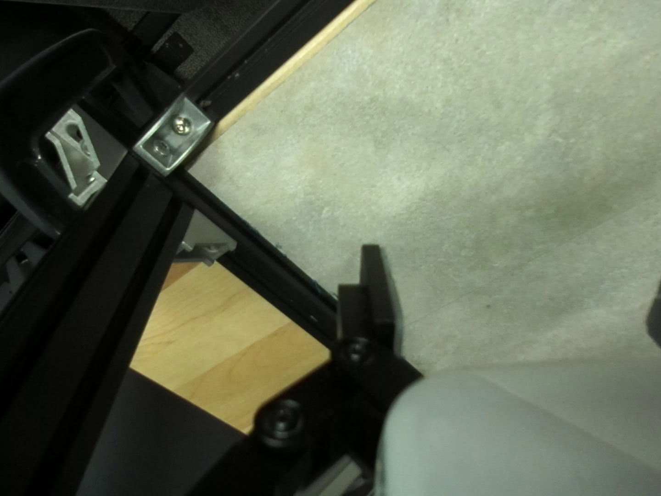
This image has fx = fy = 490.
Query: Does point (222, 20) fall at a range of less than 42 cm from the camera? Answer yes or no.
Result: No.
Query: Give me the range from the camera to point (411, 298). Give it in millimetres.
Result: Approximately 306 mm.
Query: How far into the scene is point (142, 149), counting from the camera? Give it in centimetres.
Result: Approximately 22.1 cm.
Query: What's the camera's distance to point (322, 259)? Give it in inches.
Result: Approximately 11.2 in.
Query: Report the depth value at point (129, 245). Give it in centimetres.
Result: Approximately 19.1 cm.
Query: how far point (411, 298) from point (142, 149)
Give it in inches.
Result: Approximately 7.0 in.
